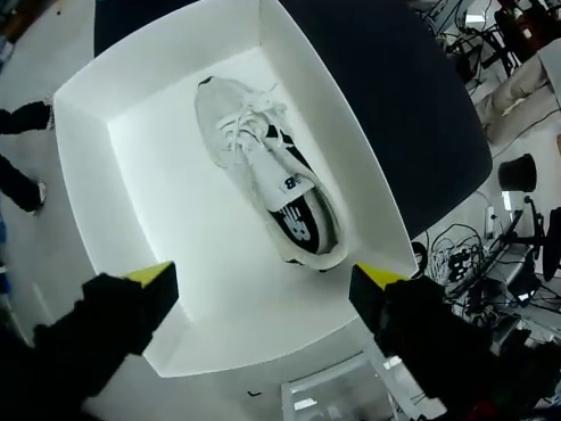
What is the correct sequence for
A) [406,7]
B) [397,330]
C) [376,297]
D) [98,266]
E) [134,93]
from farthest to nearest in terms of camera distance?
[406,7]
[134,93]
[98,266]
[376,297]
[397,330]

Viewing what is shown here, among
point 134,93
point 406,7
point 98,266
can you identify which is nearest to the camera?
point 98,266

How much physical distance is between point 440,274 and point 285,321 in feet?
4.46

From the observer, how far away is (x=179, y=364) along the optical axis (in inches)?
8.95

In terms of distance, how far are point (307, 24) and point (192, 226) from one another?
1.319ft

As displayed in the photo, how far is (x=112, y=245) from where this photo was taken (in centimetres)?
23.9

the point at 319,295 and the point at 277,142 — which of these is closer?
the point at 277,142

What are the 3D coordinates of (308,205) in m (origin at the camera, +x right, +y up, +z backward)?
(0.037, 0.006, -0.310)

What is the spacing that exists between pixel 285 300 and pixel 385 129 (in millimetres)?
306

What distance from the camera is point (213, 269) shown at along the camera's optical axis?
339 millimetres

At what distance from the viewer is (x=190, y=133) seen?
328mm

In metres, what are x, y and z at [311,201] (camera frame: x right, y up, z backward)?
(0.040, 0.011, -0.308)

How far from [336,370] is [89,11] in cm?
310.7

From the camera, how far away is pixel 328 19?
0.34 metres

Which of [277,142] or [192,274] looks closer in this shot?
[277,142]

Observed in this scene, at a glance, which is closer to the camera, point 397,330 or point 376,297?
point 397,330

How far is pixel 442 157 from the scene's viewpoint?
1.187ft

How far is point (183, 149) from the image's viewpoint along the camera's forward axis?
0.33 metres

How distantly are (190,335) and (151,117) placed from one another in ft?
1.12

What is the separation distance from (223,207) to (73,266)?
4.555ft

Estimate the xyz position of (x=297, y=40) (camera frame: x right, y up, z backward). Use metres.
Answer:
(0.022, 0.183, -0.212)

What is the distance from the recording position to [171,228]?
33.3 centimetres

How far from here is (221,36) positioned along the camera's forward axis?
0.877ft
